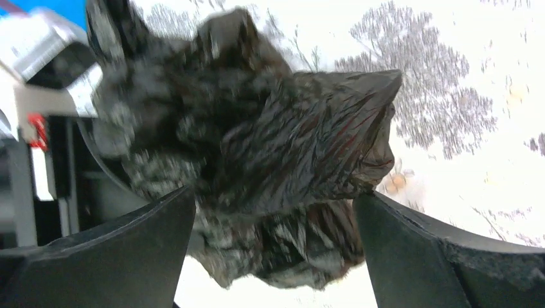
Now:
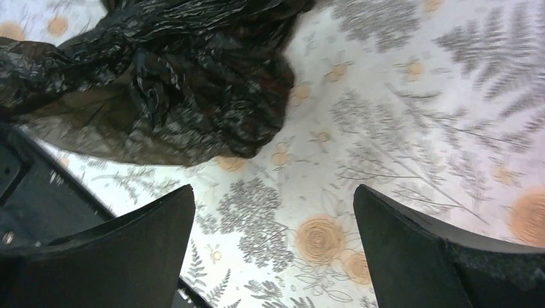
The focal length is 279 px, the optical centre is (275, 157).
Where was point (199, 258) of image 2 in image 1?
out of view
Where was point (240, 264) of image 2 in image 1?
out of view
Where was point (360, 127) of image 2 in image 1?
hidden
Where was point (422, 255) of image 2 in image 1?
on the gripper
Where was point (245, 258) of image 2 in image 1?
out of view
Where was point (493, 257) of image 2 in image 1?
on the gripper
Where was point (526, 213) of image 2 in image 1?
out of view
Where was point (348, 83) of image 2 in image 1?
[409, 196]
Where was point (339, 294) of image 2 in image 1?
out of view
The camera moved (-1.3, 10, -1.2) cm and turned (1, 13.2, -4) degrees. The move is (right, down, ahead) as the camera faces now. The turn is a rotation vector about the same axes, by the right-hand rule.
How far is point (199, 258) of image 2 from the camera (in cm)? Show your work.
In image 1: out of view, so can't triangulate
Depth by eye ≈ 24.8 cm
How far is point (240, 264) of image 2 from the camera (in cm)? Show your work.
In image 1: out of view, so can't triangulate
Depth by eye ≈ 24.3 cm
